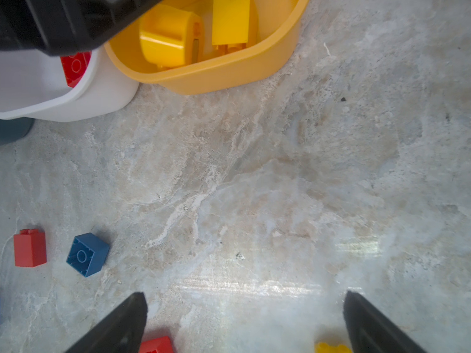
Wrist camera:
Query: Which lateral side of the fingertips, as seen in the photo, is the yellow lego near 172,38 on?
1. left 2. right
Result: 1. left
Query: Direction check: does moving the yellow lego near 172,38 to the blue lego near 86,258 mean going left or right in the image?
1. right 2. left
Result: 2. left
Query: Given the blue lego near 86,258, is the yellow container near 220,64 left or right of it in the image?
1. left 2. right
Result: 2. right
Query: So to get the yellow container near 220,64 to the blue lego near 86,258, are we moving it closer to the camera or farther from the camera?
1. closer 2. farther
Result: 2. farther
Query: Toward the yellow lego near 172,38, does the blue lego near 86,258 need to move up or down in the image?
1. down 2. up
Result: 2. up
